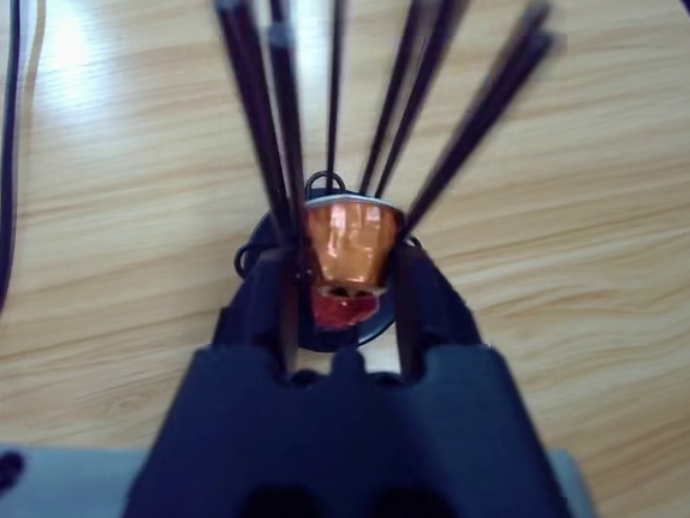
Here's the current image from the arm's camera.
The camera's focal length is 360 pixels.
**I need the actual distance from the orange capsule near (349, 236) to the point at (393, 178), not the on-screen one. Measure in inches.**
6.7

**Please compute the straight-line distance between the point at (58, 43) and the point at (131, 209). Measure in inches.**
6.2

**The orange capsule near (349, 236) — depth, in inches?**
4.1

